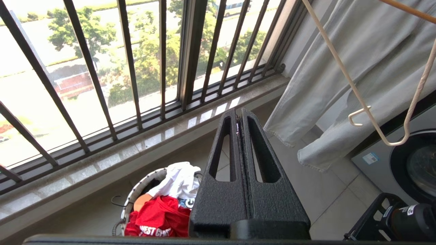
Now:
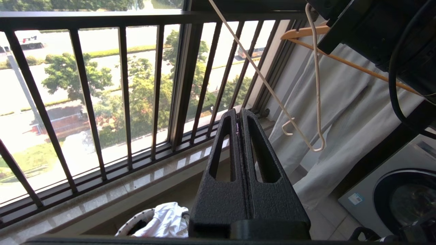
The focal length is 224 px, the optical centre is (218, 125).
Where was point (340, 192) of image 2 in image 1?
[355, 151]
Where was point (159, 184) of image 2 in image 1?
[171, 143]
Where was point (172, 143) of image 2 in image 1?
[182, 102]
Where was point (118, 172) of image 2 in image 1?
[128, 132]
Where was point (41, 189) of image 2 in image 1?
[54, 149]
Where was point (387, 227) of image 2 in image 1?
[401, 187]
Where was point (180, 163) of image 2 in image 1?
[190, 122]
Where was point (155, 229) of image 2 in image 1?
[168, 187]
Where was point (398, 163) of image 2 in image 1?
[423, 124]
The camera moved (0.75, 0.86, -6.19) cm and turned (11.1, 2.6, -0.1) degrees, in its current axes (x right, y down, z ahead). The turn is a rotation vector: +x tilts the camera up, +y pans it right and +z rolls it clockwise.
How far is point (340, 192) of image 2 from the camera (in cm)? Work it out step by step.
Match in image 1: (355, 151)
Lens distortion: small
Without the rotation = (355, 151) rotated by (-11.1, -2.6, 0.1) degrees = (347, 195)
Parallax in x = 347 - 340 = 7 px, too small to triangulate
Depth ≈ 165.1 cm
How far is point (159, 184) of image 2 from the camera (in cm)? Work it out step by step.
Match in image 1: (171, 143)
Lens distortion: small
Without the rotation = (171, 143) rotated by (-11.1, -2.6, 0.1) degrees = (158, 188)
Parallax in y = 188 - 184 = 4 px, too small to triangulate
Depth ≈ 136.2 cm
